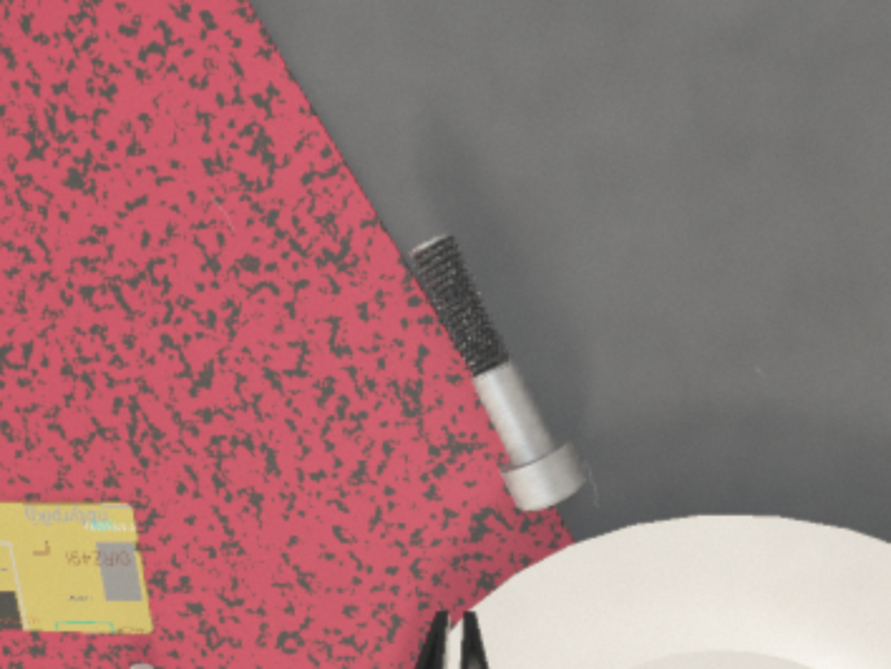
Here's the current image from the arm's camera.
The fingertips would draw level with the bolt near <502, 386> after a forward move of 9.6 cm.
The planar move that aligns the end effector with the bolt near <502, 386> is 1.0 cm right and 1.5 cm up.
Along where the gripper points, the separation between its tips and the card is 13.3 cm.
